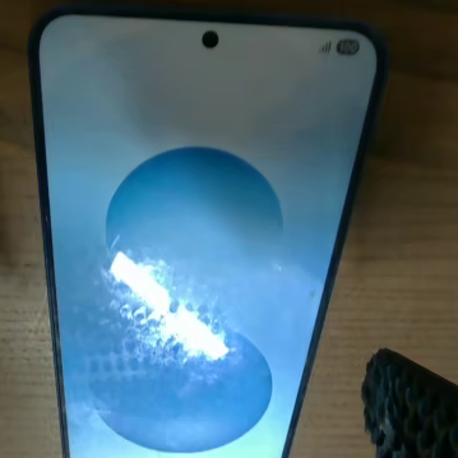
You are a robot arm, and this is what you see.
- In the direction the gripper is pointing, how far off is the phone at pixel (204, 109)? No need to be exact.
- 2 cm
- Q: in the gripper frame, how should the end effector translate to align with the phone? No need to be exact.
- 1 cm to the right and 6 cm up
